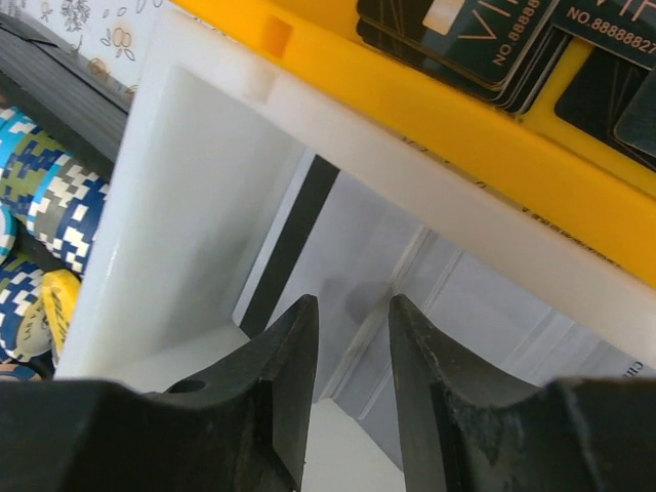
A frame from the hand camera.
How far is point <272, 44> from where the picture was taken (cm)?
8.8 centimetres
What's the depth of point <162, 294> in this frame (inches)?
5.7 inches
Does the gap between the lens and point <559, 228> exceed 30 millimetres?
Yes
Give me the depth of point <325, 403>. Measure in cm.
17.2 centimetres
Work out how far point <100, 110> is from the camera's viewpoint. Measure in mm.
187 millimetres
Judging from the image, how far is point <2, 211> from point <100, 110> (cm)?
5.9 centimetres
